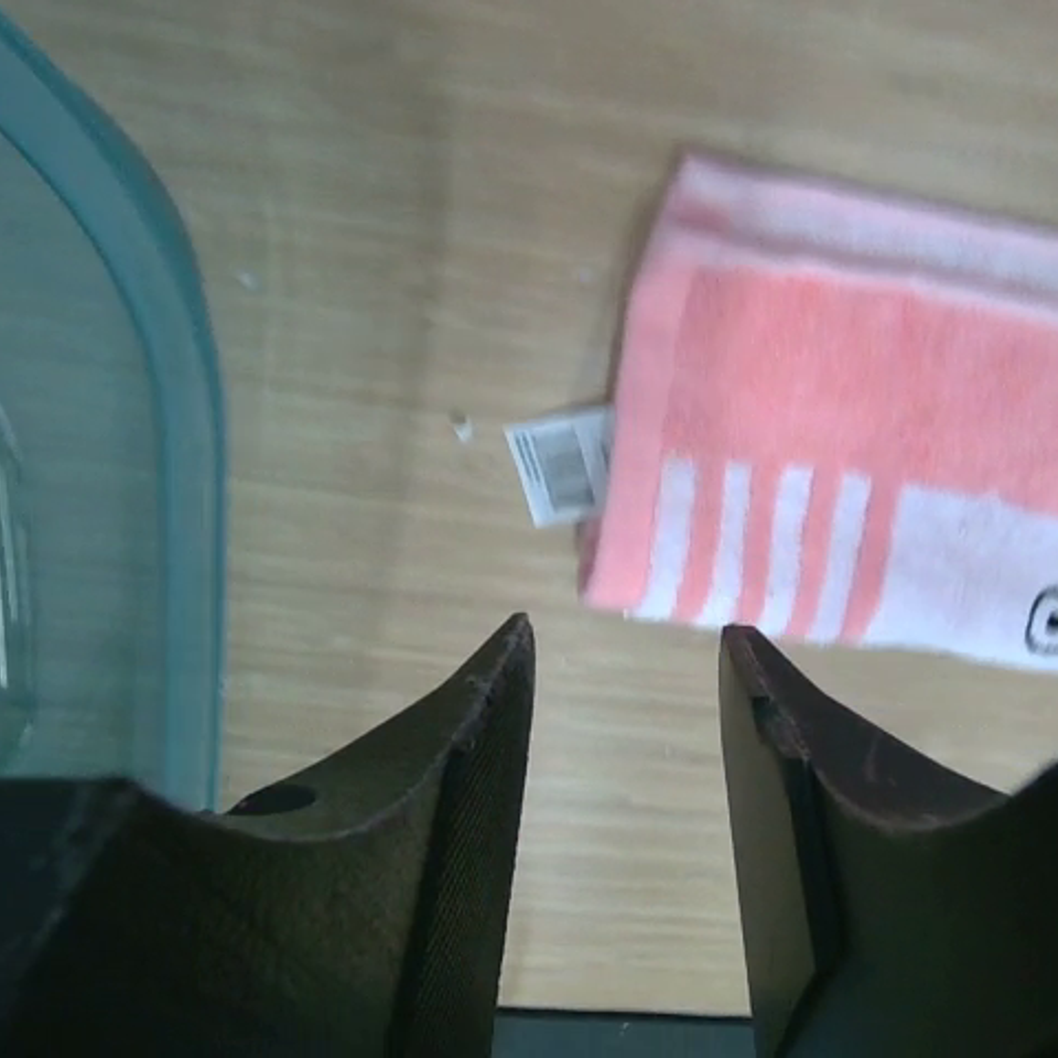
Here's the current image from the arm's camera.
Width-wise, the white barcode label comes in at 2.5cm.
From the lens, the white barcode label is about 23.9cm away.
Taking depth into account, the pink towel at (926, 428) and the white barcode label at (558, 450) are 10.3cm apart.
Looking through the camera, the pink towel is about 24.2cm away.
